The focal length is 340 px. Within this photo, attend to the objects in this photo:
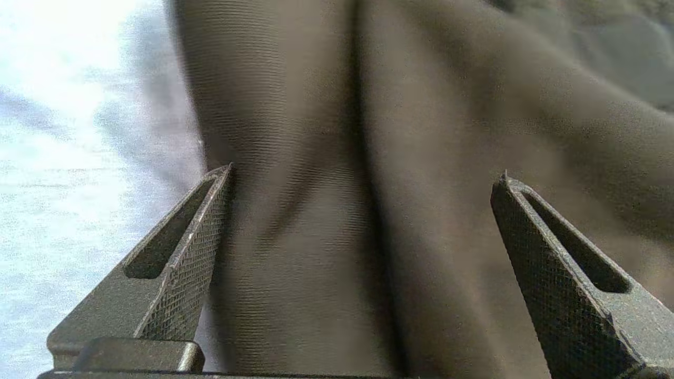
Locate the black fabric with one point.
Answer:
[369, 157]

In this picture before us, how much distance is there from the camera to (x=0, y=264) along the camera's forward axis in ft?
0.350
